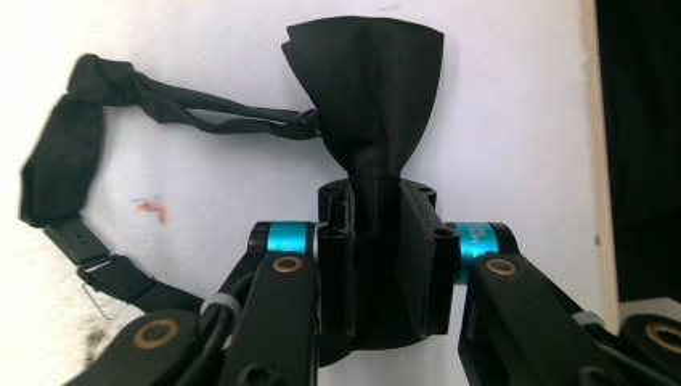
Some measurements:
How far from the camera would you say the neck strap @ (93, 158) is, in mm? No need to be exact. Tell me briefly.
Depth: 116 mm.
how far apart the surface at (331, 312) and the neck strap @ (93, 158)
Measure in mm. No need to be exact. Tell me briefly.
Close to 97 mm.
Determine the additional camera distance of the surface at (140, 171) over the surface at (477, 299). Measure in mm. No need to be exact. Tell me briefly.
About 49 mm.
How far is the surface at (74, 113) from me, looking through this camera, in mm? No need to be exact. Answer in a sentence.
The camera is 96 mm from the surface at (74, 113).
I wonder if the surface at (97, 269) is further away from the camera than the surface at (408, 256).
yes
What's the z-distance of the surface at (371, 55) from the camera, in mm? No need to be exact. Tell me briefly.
88 mm or so.
